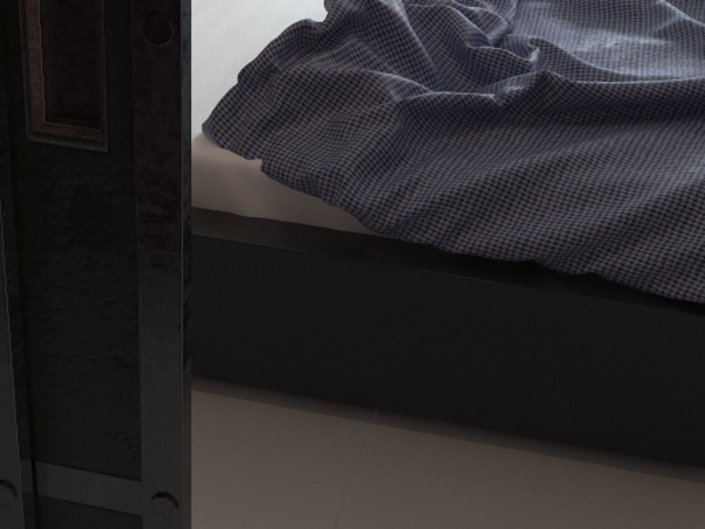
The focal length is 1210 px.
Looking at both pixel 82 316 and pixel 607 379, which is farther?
pixel 607 379

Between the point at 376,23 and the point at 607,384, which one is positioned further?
the point at 376,23

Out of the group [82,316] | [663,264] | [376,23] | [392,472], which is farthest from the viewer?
[376,23]

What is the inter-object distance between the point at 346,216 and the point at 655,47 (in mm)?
842

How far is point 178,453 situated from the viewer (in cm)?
96

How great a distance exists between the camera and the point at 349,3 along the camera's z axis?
224 centimetres

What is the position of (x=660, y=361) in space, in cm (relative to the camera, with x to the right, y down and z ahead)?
(52, 16, 204)

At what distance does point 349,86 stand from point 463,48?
33 cm

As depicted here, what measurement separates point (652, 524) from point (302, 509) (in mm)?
582

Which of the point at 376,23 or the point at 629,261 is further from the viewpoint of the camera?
the point at 376,23

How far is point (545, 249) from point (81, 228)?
1.25m

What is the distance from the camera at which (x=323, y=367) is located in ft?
7.23

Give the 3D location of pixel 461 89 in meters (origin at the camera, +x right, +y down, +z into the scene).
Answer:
(0.22, -0.35, 2.41)

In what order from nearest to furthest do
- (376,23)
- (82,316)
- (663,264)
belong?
(82,316) < (663,264) < (376,23)

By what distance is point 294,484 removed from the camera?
82.1 inches

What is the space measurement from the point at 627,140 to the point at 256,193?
675mm

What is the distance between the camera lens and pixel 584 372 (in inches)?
82.2

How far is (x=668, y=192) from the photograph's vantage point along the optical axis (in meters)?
2.01

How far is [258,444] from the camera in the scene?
7.13 feet

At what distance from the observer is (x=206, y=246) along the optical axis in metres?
2.14

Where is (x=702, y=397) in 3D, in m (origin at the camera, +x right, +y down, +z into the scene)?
(0.59, 0.22, 2.06)

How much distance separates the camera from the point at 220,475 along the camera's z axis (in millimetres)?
2100

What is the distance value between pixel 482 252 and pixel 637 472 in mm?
489
